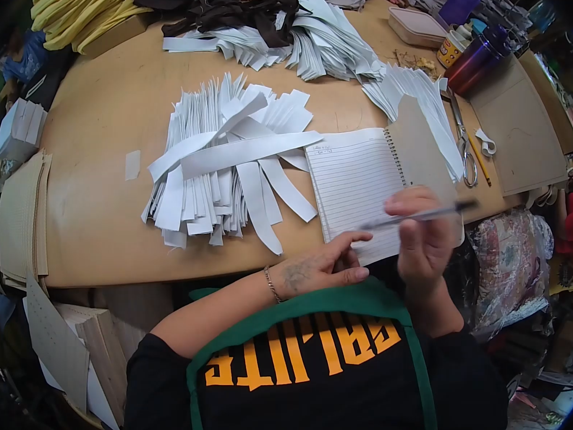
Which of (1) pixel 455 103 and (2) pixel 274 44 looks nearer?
(2) pixel 274 44

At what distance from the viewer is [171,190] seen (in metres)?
0.254

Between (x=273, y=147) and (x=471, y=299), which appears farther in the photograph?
(x=471, y=299)

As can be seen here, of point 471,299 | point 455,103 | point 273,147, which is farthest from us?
point 471,299

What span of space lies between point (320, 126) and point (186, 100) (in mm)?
218

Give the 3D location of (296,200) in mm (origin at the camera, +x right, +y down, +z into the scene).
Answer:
(14, -20, 308)

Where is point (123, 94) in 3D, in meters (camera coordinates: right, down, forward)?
(-0.352, -0.264, 0.333)

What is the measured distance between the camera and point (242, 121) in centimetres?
29.2

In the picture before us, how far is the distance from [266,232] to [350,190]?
0.435 feet

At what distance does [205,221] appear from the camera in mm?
256

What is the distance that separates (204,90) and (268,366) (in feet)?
1.240

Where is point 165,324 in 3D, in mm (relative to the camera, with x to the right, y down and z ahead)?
(-148, 134, 220)

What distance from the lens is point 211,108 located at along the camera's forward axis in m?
0.289

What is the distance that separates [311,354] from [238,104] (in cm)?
32.4

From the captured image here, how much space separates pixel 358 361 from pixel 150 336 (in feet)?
0.793

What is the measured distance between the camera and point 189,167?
0.243 metres

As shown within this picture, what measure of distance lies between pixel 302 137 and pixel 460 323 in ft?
1.202

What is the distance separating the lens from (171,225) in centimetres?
23.4

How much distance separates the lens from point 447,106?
359 mm

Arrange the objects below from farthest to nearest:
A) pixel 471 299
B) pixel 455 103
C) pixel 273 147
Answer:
1. pixel 471 299
2. pixel 455 103
3. pixel 273 147

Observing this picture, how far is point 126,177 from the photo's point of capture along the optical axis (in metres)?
0.318

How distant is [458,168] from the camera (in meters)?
0.291
